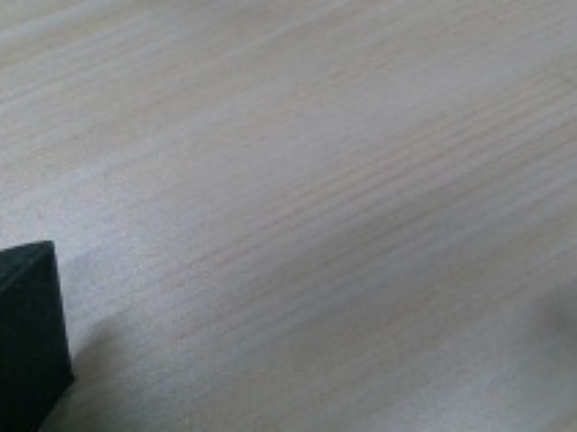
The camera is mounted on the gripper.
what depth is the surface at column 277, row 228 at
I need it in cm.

11.2cm

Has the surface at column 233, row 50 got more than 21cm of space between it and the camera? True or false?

false

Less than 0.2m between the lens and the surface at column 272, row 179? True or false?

true

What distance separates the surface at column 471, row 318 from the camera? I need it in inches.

4.1in

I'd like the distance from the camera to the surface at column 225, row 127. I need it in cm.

12.3cm

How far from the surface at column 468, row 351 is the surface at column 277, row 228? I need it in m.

0.041m

